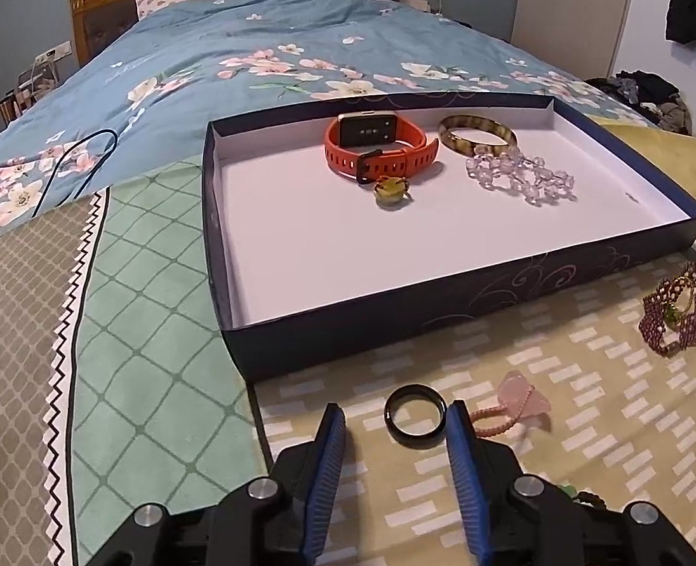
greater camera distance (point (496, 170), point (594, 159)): Point (594, 159)
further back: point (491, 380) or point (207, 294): Point (207, 294)
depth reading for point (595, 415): 12 cm
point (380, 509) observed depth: 11 cm
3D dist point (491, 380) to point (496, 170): 15 cm
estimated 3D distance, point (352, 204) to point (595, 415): 16 cm
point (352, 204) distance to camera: 21 cm
